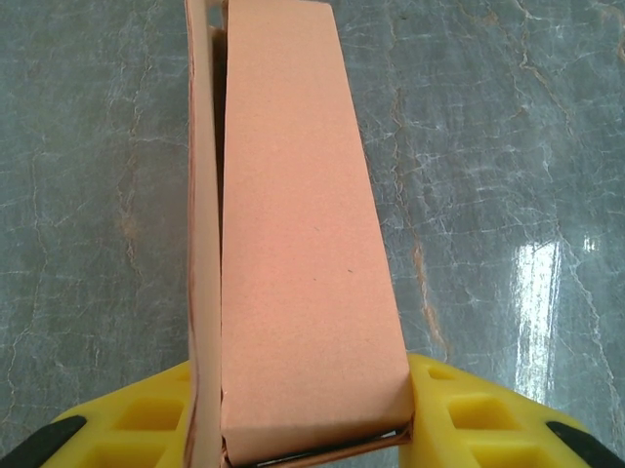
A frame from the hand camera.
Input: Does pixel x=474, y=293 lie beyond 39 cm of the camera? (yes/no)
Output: No.
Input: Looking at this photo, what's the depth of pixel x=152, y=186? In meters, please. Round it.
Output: 0.24
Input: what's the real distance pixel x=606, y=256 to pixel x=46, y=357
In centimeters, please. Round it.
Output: 31
